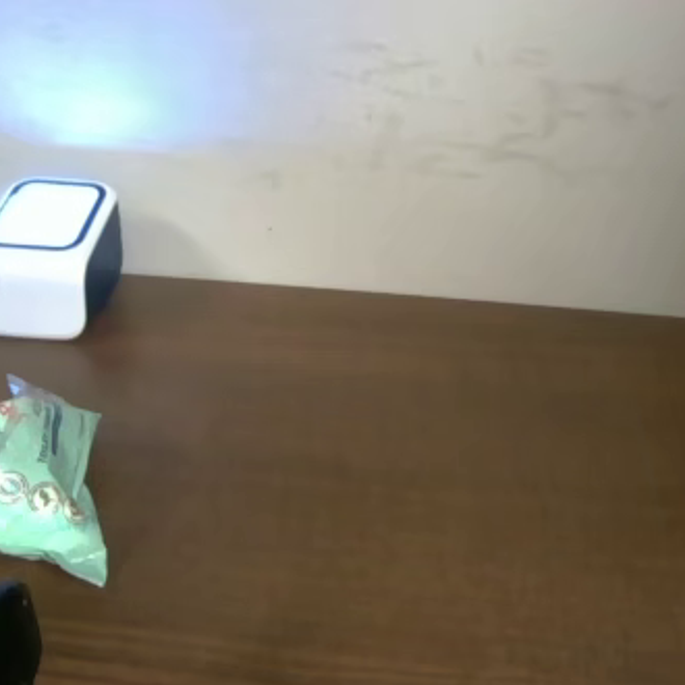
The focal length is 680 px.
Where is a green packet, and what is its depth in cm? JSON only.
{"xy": [19, 515], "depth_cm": 29.7}
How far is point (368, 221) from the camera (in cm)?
59.7
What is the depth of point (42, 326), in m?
0.50
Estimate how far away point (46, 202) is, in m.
0.53
